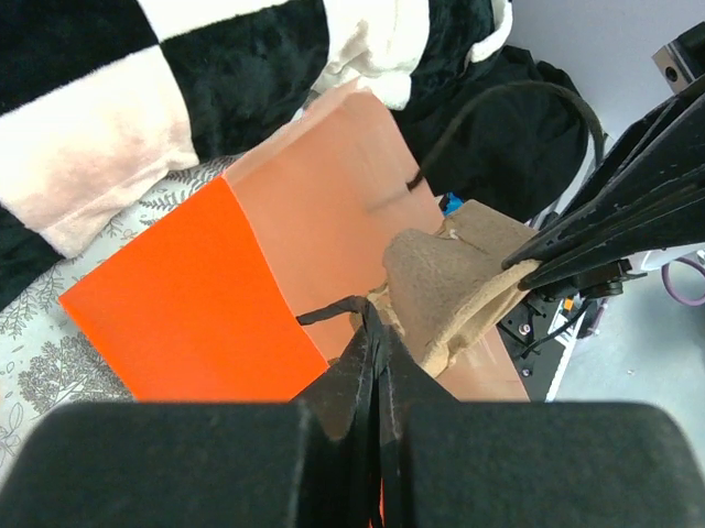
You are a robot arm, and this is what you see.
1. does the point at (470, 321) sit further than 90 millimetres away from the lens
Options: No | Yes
Yes
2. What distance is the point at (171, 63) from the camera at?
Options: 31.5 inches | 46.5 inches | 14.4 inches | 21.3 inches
14.4 inches
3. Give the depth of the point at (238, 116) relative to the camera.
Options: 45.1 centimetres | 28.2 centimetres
45.1 centimetres
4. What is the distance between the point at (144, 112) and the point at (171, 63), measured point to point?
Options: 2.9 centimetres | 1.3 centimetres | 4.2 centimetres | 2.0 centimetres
4.2 centimetres
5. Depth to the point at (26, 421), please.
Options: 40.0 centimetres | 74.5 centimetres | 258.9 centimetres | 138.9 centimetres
40.0 centimetres
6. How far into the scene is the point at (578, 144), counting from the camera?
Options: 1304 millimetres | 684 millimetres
684 millimetres
